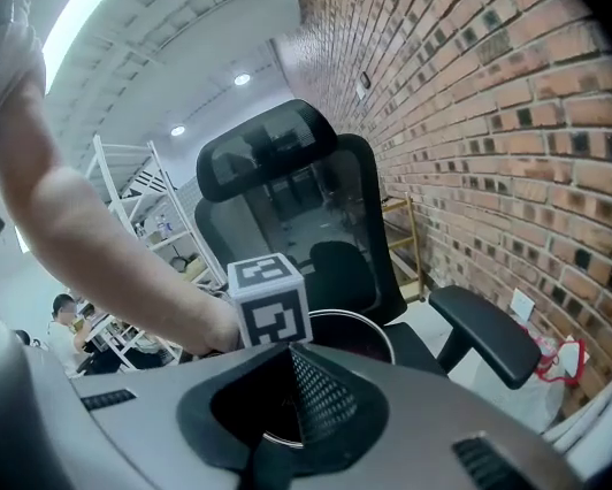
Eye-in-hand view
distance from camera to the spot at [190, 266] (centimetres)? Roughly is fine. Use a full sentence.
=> The spot at [190, 266] lies at roughly 134 centimetres from the camera.
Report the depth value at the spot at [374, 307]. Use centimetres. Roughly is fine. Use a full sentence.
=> From where the picture was taken, the spot at [374, 307] is about 48 centimetres away.
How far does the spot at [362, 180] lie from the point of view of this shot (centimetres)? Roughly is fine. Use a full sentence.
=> The spot at [362, 180] is at a depth of 40 centimetres.
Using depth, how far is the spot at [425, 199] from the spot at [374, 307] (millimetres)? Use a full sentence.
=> A straight line from the spot at [425, 199] to the spot at [374, 307] would be 746 millimetres long.
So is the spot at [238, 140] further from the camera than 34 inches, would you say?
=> no
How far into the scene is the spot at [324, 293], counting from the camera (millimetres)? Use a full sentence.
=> The spot at [324, 293] lies at roughly 481 millimetres from the camera.
